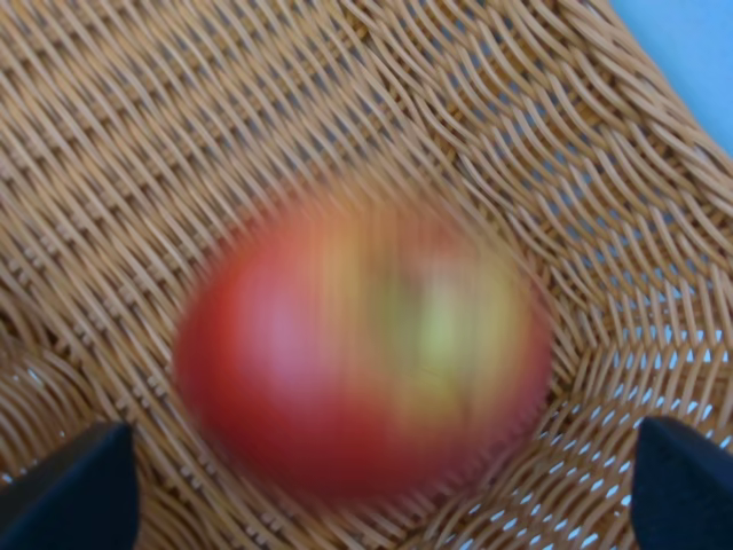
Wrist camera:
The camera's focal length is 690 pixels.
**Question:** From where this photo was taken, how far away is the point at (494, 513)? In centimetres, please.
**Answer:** around 20.9 cm

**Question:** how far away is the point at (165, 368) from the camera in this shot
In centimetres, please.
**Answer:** around 20.1 cm

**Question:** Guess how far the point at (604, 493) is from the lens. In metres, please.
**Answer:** around 0.194 m

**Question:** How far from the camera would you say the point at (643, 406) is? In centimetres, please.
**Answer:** around 20.5 cm

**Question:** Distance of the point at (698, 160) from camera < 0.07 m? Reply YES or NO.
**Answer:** NO

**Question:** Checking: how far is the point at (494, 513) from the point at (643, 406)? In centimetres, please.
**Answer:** around 5.5 cm

